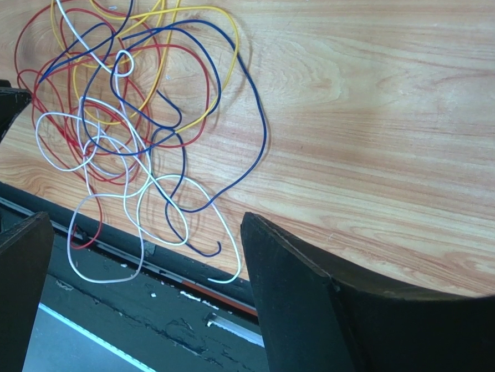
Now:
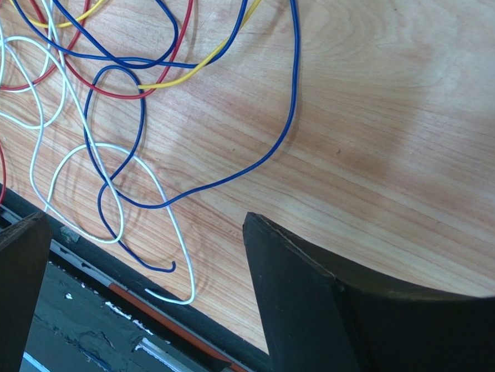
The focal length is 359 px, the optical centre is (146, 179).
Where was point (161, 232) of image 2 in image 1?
[211, 227]
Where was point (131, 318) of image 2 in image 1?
[201, 300]
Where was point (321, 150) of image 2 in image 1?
[291, 148]
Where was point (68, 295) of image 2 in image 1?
[153, 294]
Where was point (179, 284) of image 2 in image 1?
[229, 263]
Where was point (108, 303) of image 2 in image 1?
[182, 292]
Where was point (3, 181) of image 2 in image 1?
[99, 218]
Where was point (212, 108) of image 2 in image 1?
[222, 138]
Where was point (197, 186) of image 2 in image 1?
[223, 188]
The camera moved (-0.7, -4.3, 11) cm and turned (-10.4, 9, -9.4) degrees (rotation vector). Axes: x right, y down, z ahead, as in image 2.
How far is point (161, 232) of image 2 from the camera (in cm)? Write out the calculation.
In image 1: (211, 227)
Lens distortion: small
Without the rotation = (211, 227) rotated by (10.4, -9, 9.4) degrees = (150, 167)
Disparity in y = 167 - 232 = -65 px
Pixels from centre = 167 - 179 = -12 px
Depth = (focal length * move down - pixels from centre * move ahead) / disparity = (359 * (-4.3) - (-12) * 11) / (-65) = (-1543.7 - (-132)) / (-65) = -1411.7 / (-65) = 21.7 cm
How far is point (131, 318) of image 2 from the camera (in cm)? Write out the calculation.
In image 1: (201, 300)
Lens distortion: small
Without the rotation = (201, 300) rotated by (10.4, -9, 9.4) degrees = (129, 233)
Disparity in y = 233 - 318 = -85 px
Pixels from centre = 233 - 179 = 54 px
Depth = (focal length * move down - pixels from centre * move ahead) / disparity = (359 * (-4.3) - 54 * 11) / (-85) = (-1543.7 - 594) / (-85) = -2137.7 / (-85) = 25.1 cm
